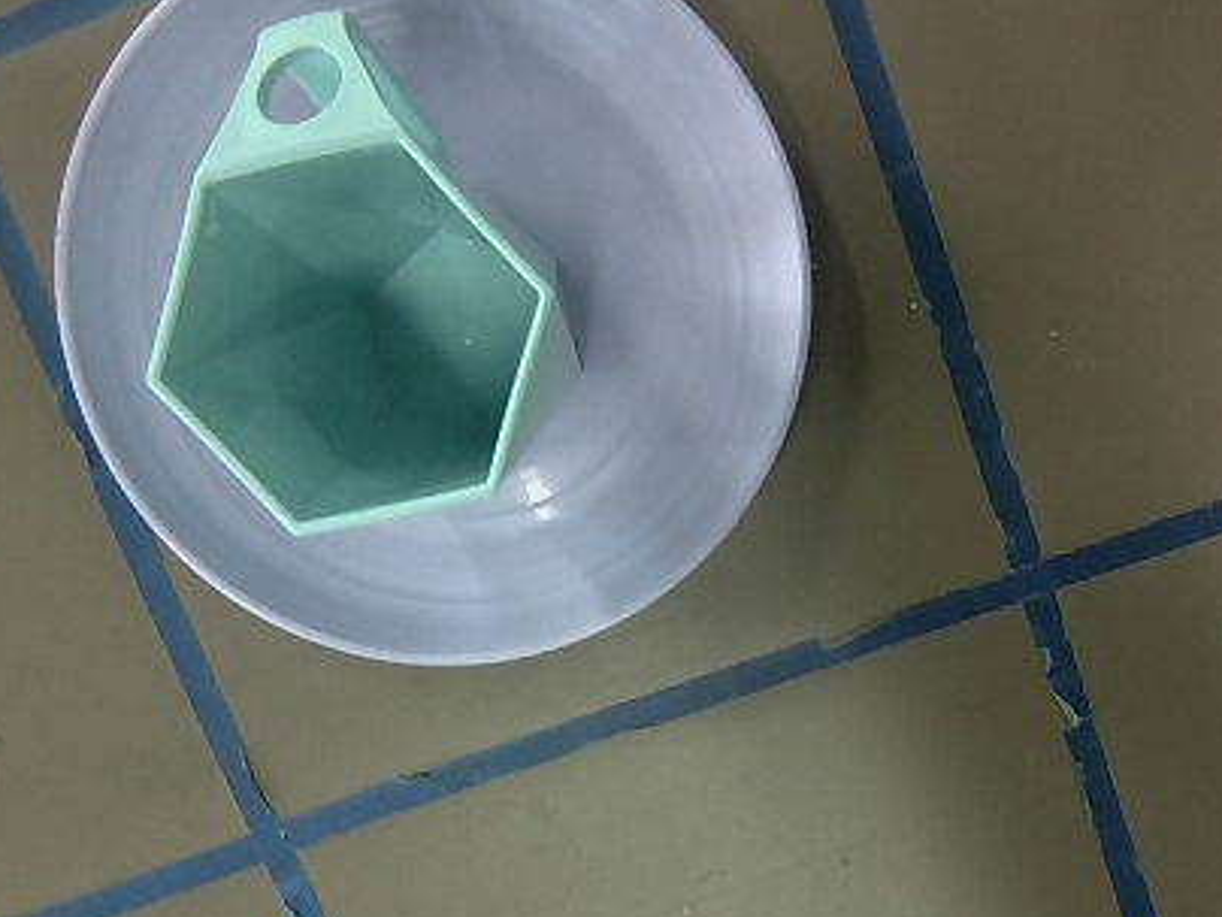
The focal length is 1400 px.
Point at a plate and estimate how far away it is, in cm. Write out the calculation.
Pixel: (588, 104)
Edge pixels: (66, 341), (800, 219)
Apparent size = √((800 − 66)² + (341 − 219)²) = 744 px
Actual size ≈ 20.0 cm
Depth = focal length × actual size / apparent size = 1400 × 20.0 / 744 = 37.6 cm
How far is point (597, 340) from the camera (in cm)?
39.4
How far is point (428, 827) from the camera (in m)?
0.43
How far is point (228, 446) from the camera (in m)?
0.30
